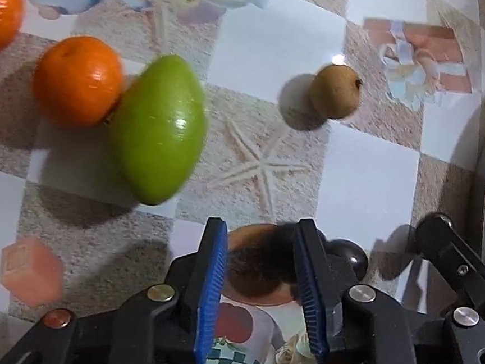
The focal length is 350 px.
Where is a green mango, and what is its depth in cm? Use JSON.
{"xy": [159, 128], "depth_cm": 10.9}
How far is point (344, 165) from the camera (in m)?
0.17
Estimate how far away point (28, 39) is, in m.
0.12
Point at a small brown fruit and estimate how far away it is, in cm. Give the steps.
Pixel: (337, 99)
Edge pixels: (316, 111), (356, 72)
Size in the image = sqrt((356 - 316)^2 + (111 - 72)^2) = 56 px
True size: about 2.6 cm
Depth = focal length * true size / size in the image = 350 * 2.6 / 56 = 16.2 cm
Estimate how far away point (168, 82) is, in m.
0.12
